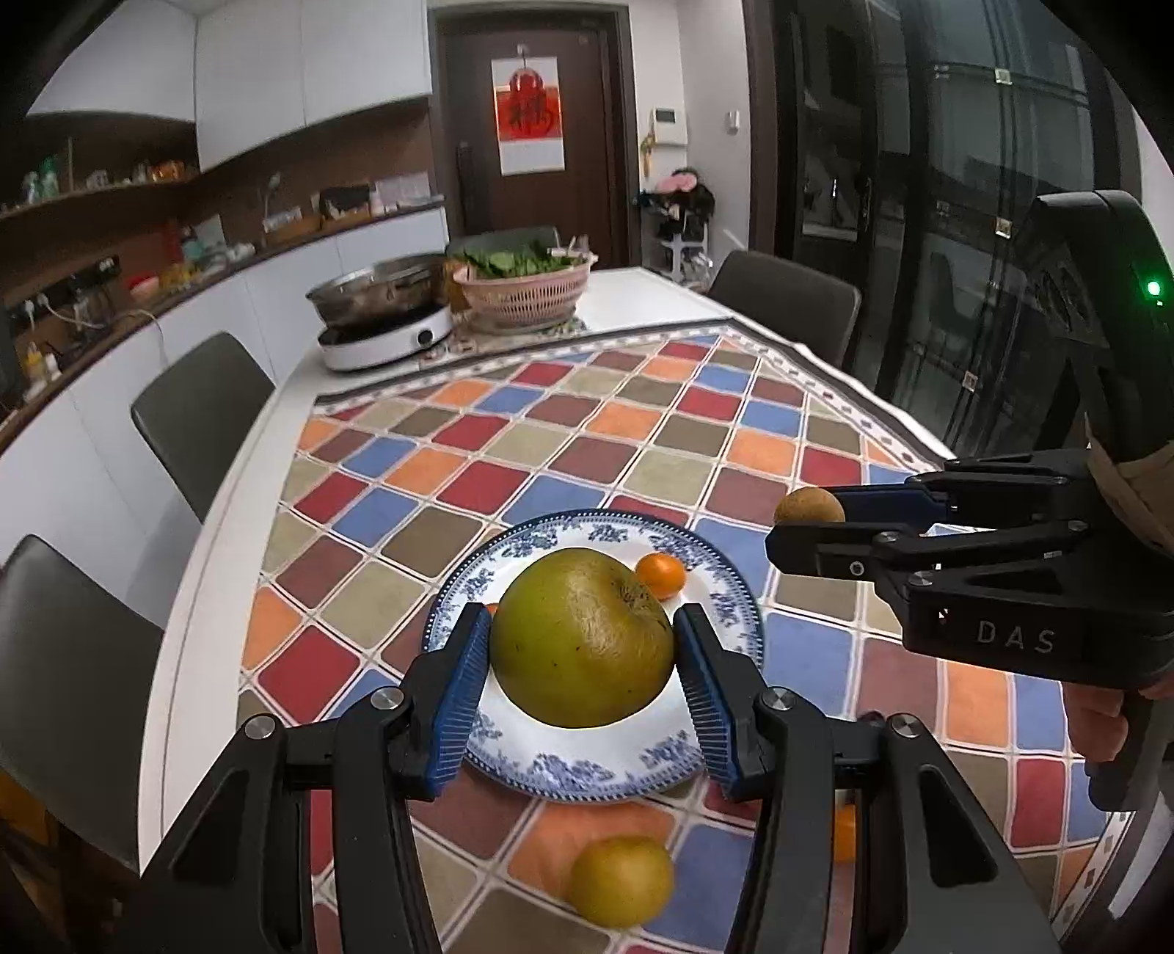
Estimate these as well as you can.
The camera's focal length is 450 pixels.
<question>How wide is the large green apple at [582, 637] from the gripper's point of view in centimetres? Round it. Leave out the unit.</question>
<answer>5</answer>
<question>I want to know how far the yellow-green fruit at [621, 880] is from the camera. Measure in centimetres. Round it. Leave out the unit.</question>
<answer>14</answer>
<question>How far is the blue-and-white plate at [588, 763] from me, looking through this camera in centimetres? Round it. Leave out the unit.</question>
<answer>21</answer>
